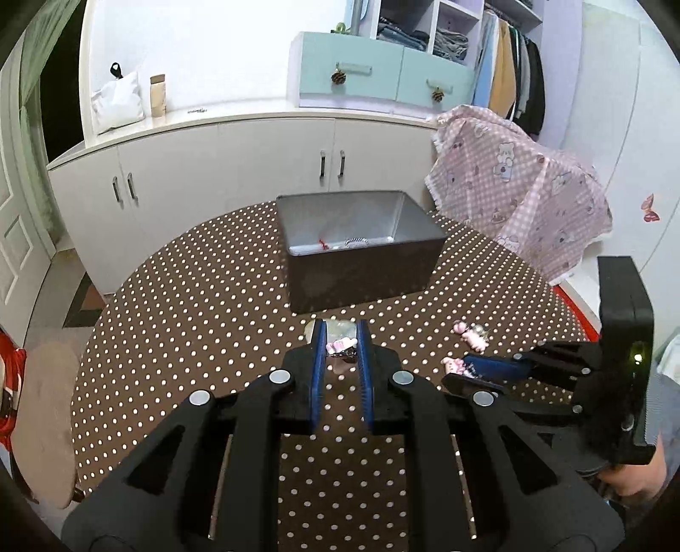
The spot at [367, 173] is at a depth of 92 centimetres.
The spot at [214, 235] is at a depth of 30 centimetres.
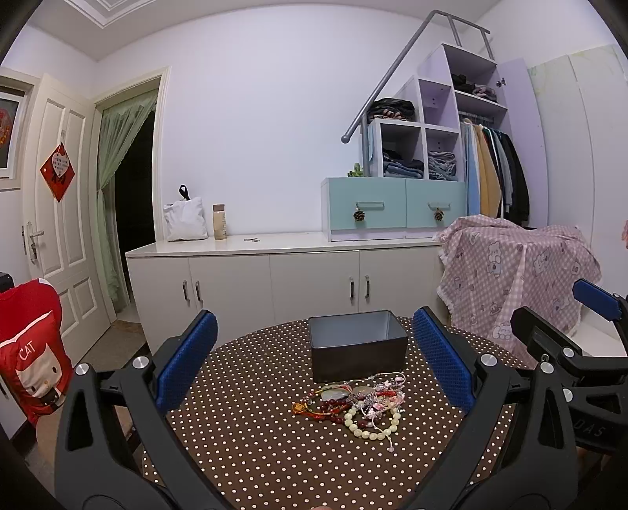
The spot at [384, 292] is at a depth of 104 centimetres.
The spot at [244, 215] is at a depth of 141 centimetres.
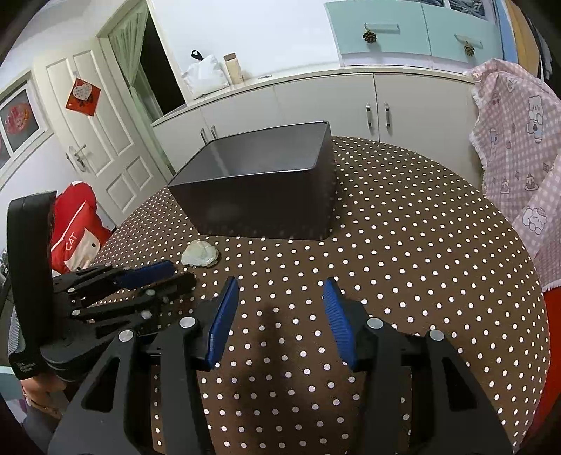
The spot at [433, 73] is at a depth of 45 centimetres.
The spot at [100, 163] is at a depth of 128 centimetres.
